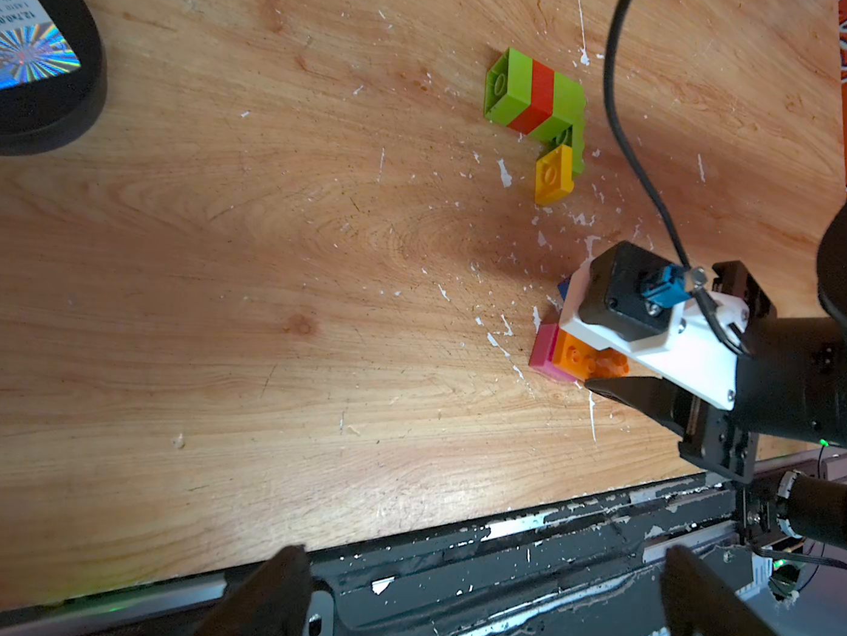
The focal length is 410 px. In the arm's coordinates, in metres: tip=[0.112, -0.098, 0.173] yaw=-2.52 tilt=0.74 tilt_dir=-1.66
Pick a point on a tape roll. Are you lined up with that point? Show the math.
Tape roll: at (0, 76)
Spot straight below the gripper: (336, 447)
Offset right in the picture ≈ -0.133 m
Offset up in the picture ≈ 0.148 m
Picture right, in the arm's axes = (cos(yaw), sin(yaw)) = (cos(-2.52), sin(-2.52)) = (-0.813, -0.582)
Picture up, in the arm's axes = (-sin(yaw), cos(yaw)) = (0.582, -0.813)
Move = offset right × picture right + offset up × picture up = -0.133 × (-0.813, -0.582) + 0.148 × (0.582, -0.813) = (0.194, -0.043) m
New position = tip + move = (0.112, -0.098) + (0.194, -0.043) = (0.306, -0.141) m
Distance to move = √(0.194² + (-0.043)²) = 0.199 m
Lined up (within 0.02 m)? 0.199 ≥ 0.02, so no
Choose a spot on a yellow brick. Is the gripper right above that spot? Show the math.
Yellow brick: at (553, 174)
Spot straight below the gripper: (336, 447)
Offset right in the picture ≈ 0.145 m
Offset up in the picture ≈ 0.174 m
Picture right, in the arm's axes = (cos(yaw), sin(yaw)) = (cos(-2.52), sin(-2.52)) = (-0.813, -0.582)
Picture up, in the arm's axes = (-sin(yaw), cos(yaw)) = (0.582, -0.813)
Move = offset right × picture right + offset up × picture up = 0.145 × (-0.813, -0.582) + 0.174 × (0.582, -0.813) = (-0.017, -0.226) m
New position = tip + move = (0.112, -0.098) + (-0.017, -0.226) = (0.095, -0.324) m
Distance to move = √((-0.017)² + (-0.226)²) = 0.227 m
Lined up (within 0.02 m)? 0.227 ≥ 0.02, so no
